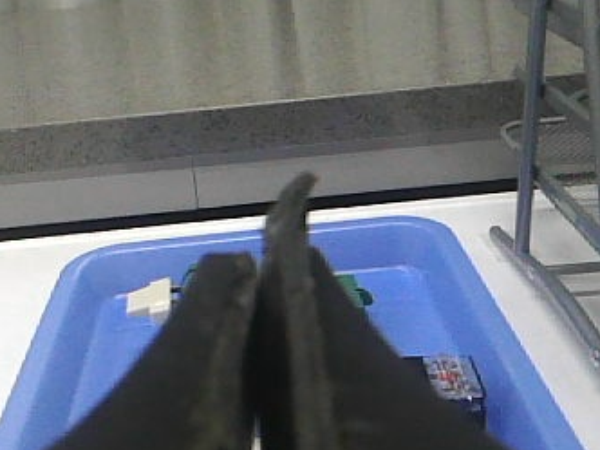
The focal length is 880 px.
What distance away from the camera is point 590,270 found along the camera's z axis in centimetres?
57.3

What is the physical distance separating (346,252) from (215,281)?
20.09 inches

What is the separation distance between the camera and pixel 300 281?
0.348 feet

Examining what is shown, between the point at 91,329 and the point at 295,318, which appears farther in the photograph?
the point at 91,329

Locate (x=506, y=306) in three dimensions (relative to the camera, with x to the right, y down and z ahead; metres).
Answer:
(0.127, 0.049, 0.568)

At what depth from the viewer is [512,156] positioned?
72.6cm

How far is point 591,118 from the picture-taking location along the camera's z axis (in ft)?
1.41

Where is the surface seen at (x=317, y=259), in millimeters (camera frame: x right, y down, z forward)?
(2, 4, 114)

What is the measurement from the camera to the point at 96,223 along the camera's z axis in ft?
2.39

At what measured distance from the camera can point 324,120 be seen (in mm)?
700

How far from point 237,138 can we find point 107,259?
6.17 inches

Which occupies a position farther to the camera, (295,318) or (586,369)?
(586,369)

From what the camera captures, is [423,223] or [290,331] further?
[423,223]

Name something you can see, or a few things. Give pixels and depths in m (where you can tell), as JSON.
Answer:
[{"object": "blue tray", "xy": [84, 326], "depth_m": 0.563}, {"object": "grey counter", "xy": [38, 89]}]

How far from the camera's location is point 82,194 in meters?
0.72

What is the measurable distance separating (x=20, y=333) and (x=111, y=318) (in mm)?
58

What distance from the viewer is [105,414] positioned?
82mm

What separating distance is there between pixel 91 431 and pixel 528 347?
473 millimetres
